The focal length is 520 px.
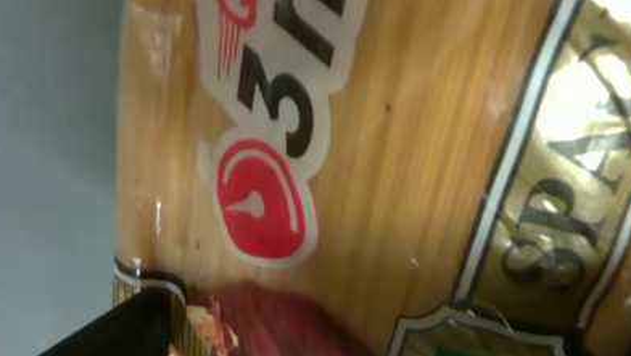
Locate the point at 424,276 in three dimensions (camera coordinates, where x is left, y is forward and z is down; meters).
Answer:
(-0.014, 0.065, 0.012)

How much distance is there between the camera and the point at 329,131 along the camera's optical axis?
6.3cm

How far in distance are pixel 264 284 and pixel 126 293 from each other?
0.100 feet

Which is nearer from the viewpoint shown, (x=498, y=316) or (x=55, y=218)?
(x=498, y=316)

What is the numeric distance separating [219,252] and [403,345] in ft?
0.092

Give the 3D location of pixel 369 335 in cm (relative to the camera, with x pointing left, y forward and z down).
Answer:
(-0.7, 7.1, 2.1)

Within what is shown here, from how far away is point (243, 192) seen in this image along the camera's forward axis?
0.071 meters

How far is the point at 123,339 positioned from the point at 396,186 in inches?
1.98

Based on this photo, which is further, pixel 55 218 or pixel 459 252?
pixel 55 218

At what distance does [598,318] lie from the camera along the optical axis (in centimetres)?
6.4

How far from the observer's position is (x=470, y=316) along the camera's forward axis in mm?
65

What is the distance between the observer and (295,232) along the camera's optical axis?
0.070 m

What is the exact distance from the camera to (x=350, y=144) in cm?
6.2

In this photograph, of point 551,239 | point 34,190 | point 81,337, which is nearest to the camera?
point 551,239

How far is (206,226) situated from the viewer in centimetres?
7.6

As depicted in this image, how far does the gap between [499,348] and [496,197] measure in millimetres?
21

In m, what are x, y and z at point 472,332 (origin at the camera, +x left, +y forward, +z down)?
(-0.020, 0.066, 0.019)

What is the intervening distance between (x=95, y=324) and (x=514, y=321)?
0.062 m

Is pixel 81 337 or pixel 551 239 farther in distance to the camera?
pixel 81 337

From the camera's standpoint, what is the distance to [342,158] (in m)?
0.063

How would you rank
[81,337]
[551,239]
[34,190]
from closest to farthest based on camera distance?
1. [551,239]
2. [81,337]
3. [34,190]

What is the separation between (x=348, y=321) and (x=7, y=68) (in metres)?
0.087

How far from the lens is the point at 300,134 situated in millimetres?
65
